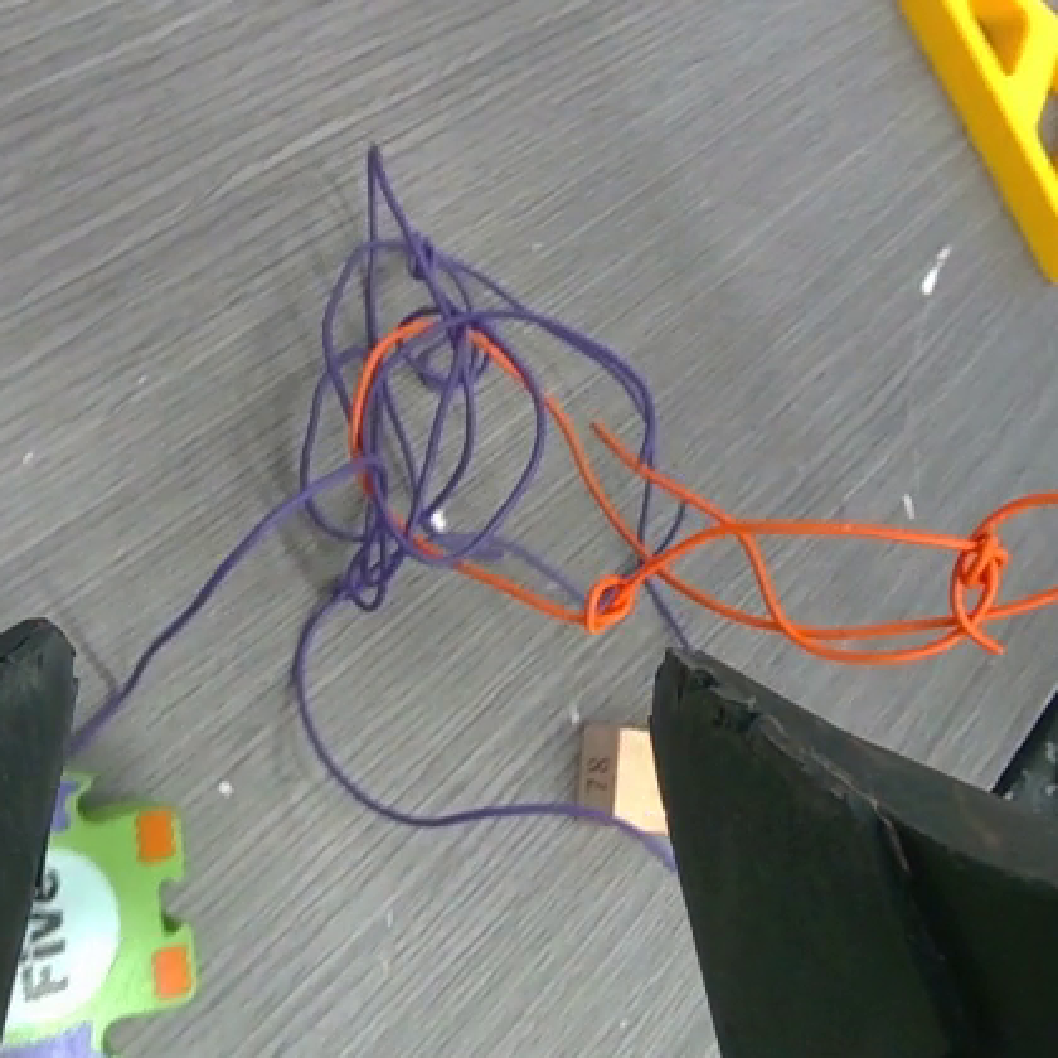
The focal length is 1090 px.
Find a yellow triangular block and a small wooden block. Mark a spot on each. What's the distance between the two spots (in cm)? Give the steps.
Yellow triangular block: at (1001, 44), depth ~ 40.7 cm
Small wooden block: at (615, 784), depth ~ 26.2 cm
Gap in the image plane ~ 30.3 cm
Depth gap = 40.7 - 26.2 = 14.5 cm
Total distance = sqrt(gap in the image plane**2 + depth gap**2) = sqrt(30.3**2 + 14.5**2) = 33.6 cm
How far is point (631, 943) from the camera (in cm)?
27.6
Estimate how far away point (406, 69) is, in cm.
27.4
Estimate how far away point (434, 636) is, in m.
0.258
